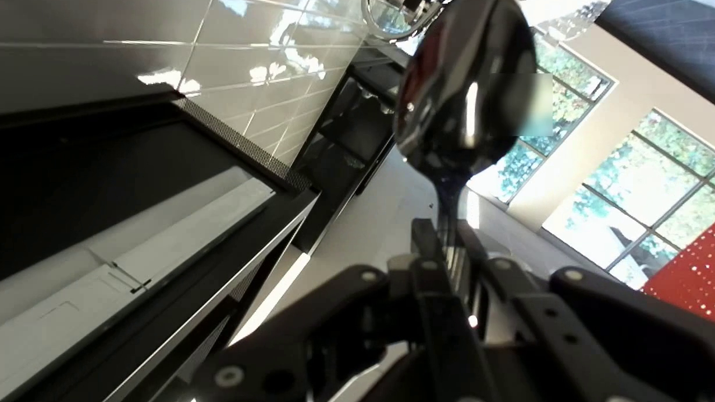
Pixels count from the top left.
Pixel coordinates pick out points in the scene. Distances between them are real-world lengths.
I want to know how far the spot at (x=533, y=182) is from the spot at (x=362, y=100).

3.51 metres

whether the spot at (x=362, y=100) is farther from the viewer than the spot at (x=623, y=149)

Nope

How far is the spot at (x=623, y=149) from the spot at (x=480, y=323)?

5.16 metres

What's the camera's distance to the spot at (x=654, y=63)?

4.25 metres

